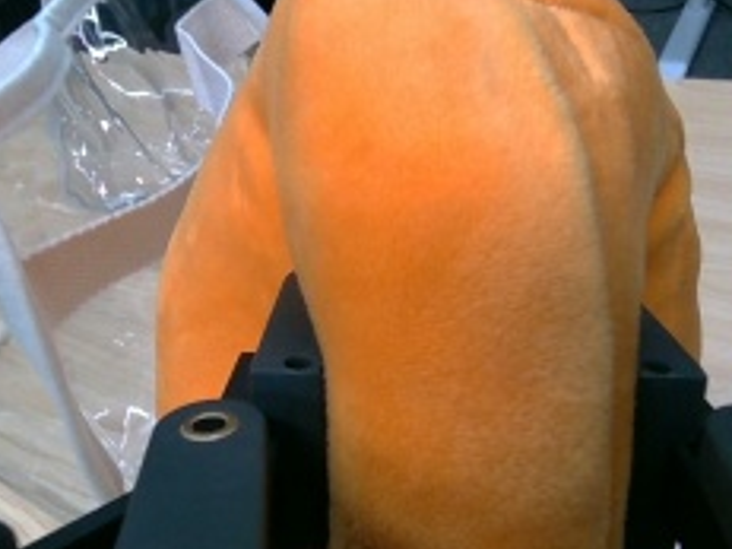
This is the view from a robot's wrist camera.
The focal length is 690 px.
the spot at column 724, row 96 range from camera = 16.5 inches.
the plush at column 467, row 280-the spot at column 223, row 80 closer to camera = The plush at column 467, row 280.
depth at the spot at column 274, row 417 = 3.0 inches.
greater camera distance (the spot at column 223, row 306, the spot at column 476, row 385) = The spot at column 223, row 306.
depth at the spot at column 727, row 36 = 62.5 inches.
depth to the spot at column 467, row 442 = 2.6 inches.
